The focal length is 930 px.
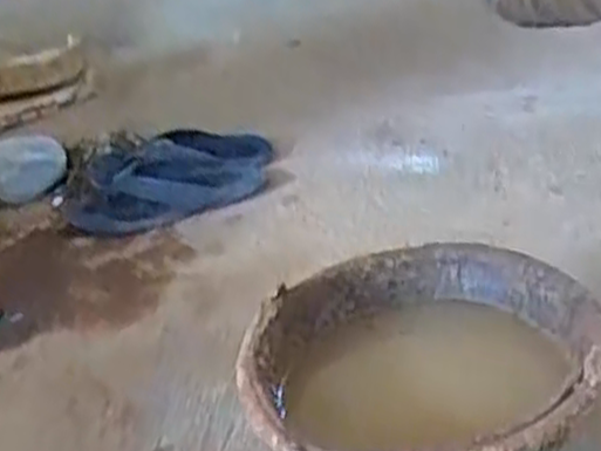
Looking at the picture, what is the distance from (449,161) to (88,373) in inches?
22.75

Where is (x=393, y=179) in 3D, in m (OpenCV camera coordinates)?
(0.125, -0.062, 1.247)

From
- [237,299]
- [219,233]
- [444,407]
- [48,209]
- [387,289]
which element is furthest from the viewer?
[48,209]

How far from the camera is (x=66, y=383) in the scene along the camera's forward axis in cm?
96.0

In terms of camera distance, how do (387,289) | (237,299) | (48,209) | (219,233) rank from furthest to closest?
(48,209)
(219,233)
(237,299)
(387,289)

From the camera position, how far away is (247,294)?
1051 millimetres

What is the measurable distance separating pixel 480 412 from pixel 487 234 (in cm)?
48.6

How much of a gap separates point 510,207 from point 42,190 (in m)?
0.68

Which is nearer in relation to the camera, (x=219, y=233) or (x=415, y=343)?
(x=415, y=343)

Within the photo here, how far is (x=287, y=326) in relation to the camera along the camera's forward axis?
0.72m

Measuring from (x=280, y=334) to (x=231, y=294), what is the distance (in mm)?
353

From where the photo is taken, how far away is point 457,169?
4.136 feet

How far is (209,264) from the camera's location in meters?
1.15

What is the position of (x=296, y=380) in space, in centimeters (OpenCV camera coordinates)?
(-0.2, 11.4, 68.5)

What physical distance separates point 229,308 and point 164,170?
1.030 ft

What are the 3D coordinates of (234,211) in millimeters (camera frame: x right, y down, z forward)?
(-86, -18, 1232)

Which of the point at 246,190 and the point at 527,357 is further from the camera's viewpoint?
the point at 246,190

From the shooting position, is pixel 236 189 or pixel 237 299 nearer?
pixel 237 299

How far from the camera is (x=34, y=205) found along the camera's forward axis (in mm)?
1364

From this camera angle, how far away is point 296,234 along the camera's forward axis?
1221mm

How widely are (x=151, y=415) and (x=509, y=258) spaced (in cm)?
37.6

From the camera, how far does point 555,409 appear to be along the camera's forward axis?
552mm

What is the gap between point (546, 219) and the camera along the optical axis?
109.9 cm
